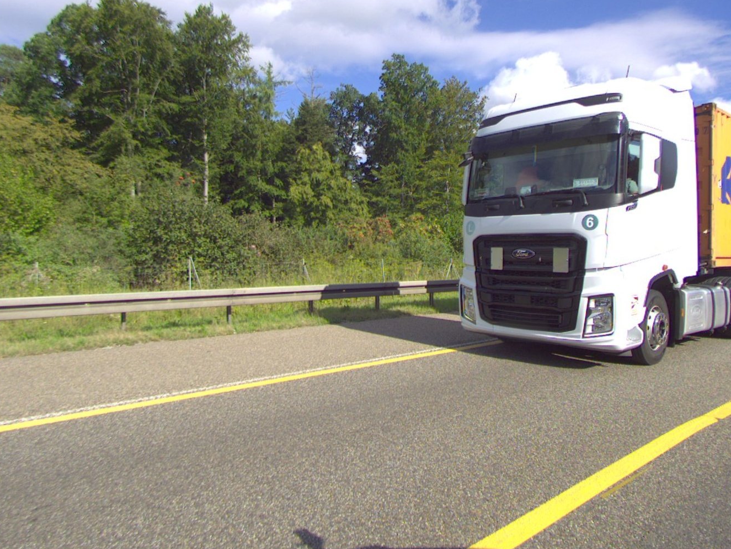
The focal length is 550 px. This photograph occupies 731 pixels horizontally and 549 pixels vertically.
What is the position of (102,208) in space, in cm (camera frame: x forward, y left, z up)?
(2064, 1021, 245)

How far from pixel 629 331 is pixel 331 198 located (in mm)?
32863

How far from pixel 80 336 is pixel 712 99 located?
1066 centimetres

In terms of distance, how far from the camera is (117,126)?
4544cm

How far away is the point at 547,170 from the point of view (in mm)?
8824

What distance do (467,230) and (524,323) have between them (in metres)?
1.60

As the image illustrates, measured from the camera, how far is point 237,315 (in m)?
12.1

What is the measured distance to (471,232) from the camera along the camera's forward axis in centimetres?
829

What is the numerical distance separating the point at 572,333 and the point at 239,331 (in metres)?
5.50

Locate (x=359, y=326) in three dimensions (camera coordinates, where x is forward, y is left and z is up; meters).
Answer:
(10.54, 0.13, -0.95)

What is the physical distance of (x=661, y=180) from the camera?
6822 millimetres

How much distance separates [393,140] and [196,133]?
25.7m

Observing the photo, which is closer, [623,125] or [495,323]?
[623,125]

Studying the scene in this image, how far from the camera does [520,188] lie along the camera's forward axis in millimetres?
9232

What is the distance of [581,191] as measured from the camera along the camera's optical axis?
7.06 meters

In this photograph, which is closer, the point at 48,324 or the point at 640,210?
the point at 640,210

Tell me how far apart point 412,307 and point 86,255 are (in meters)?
13.2

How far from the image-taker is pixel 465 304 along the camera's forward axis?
8650 millimetres

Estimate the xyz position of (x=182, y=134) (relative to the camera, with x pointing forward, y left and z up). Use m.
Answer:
(60.43, 20.70, 15.22)

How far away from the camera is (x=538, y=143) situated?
7903 mm

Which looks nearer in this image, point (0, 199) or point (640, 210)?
point (640, 210)

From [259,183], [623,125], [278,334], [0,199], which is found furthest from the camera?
[259,183]

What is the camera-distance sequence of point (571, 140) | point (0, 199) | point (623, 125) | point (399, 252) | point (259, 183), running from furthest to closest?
point (259, 183) > point (399, 252) > point (0, 199) > point (571, 140) > point (623, 125)
